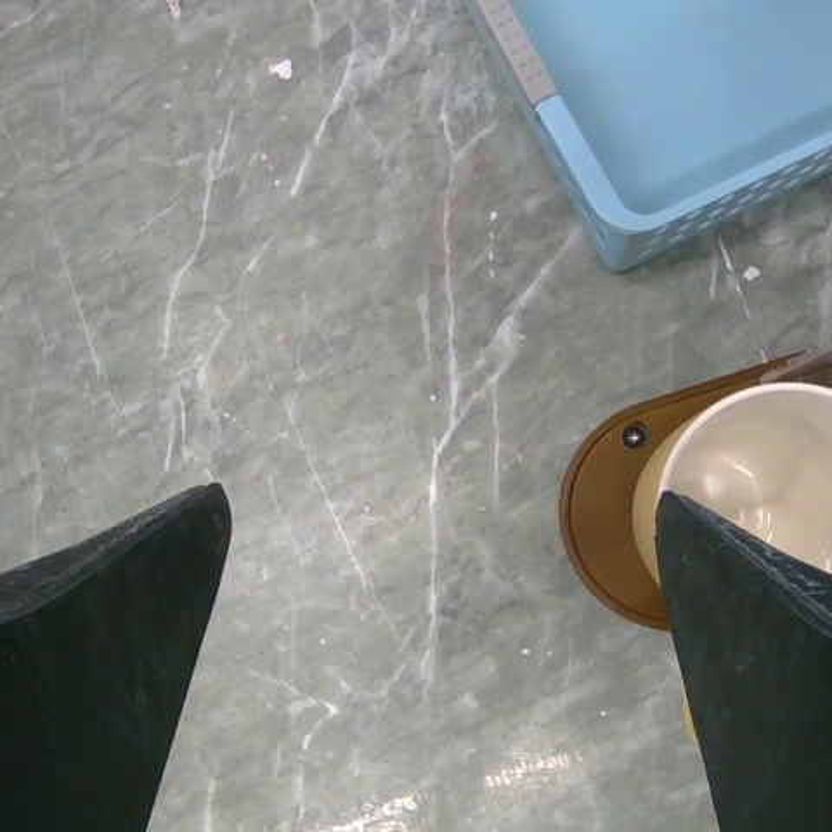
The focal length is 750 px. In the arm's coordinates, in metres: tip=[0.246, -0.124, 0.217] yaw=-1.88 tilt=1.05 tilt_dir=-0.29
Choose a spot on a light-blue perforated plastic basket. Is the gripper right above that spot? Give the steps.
Light-blue perforated plastic basket: at (699, 103)
Spot straight below the gripper: (470, 529)
Error right in the picture: about 0.110 m
Error up in the picture: about 0.211 m
Picture right, in the arm's axes = (cos(yaw), sin(yaw)) = (cos(-1.88), sin(-1.88)) = (-0.304, -0.953)
Picture up, in the arm's axes = (-sin(yaw), cos(yaw)) = (0.953, -0.304)
Move = error right * picture right + error up * picture up = 0.110 * (-0.304, -0.953) + 0.211 * (0.953, -0.304) = (0.168, -0.169) m
Target = tip + move = (0.246, -0.124) + (0.168, -0.169) = (0.414, -0.293) m
Distance to move = sqrt(0.168^2 + (-0.169)^2) = 0.238 m
Lined up (within 0.02 m)? 0.238 >= 0.02, so no
